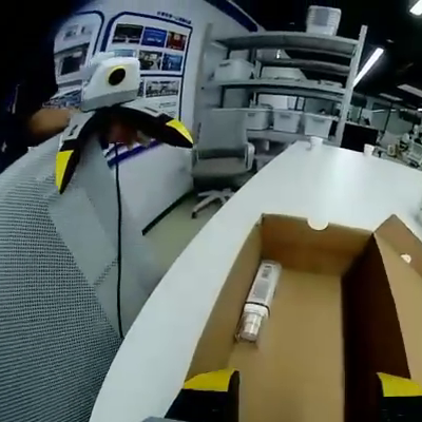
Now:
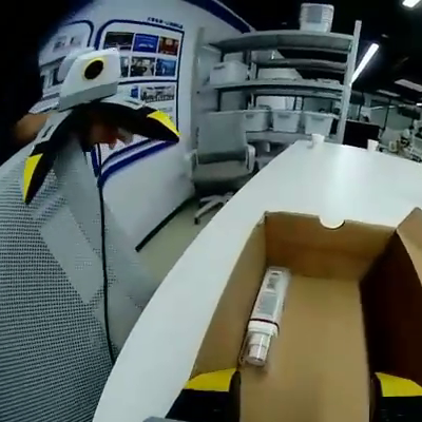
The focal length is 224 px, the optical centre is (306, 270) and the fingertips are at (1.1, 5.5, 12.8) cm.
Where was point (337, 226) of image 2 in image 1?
[322, 228]
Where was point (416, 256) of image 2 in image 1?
[389, 258]
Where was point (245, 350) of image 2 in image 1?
[240, 327]
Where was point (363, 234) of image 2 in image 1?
[344, 236]
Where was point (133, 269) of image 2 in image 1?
[142, 256]
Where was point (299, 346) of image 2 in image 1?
[286, 329]
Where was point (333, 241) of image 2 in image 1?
[319, 240]
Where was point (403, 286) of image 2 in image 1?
[376, 284]
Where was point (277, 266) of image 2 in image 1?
[270, 260]
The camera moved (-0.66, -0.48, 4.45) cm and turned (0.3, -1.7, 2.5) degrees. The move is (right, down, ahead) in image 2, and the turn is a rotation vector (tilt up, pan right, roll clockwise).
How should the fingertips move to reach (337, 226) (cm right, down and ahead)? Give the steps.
Match in image 1: (322, 228)
Lens distortion: small
Without the rotation = (322, 228) rotated by (-0.3, 1.7, -2.5) degrees = (327, 228)
Shift in x = 327 − 337 = -10 px
Pixels from centre = 327 − 306 = 21 px
Depth = (focal length × move right − pixels from centre × move ahead) / shift = (224 × (-0.66) − 21 × 4.45) / (-10) = (-147.84 − 93.45) / (-10) = -241.29 / (-10) = 24.1 cm
Right of the camera ≈ 3.4 cm
Down from the camera ≈ -4.9 cm
From the fingertips = (right, down, depth) − fingertips = (3.4, -4.9, 24.1) − (1.1, 5.5, 12.8) = (2.3, -10.4, 11.3) cm
Between the fingers? no
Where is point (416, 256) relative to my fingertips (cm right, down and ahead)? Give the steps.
Match in image 1: (389, 258)
Lens distortion: too large to triangulate
Depth ≈ 21.5 cm
Right of the camera ≈ 11.6 cm
Down from the camera ≈ -1.4 cm
From the fingertips = (right, down, depth) − fingertips = (11.6, -1.4, 21.5) − (1.1, 5.5, 12.8) = (10.5, -6.9, 8.7) cm
Between the fingers? no
